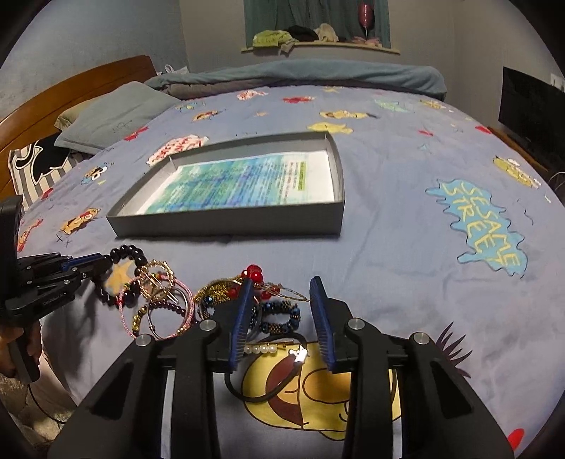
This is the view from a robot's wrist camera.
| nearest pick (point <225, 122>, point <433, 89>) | Point <225, 122>. |
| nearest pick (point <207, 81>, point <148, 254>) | Point <148, 254>. |
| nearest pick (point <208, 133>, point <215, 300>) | Point <215, 300>. |
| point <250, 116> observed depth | 0.578 meters. |
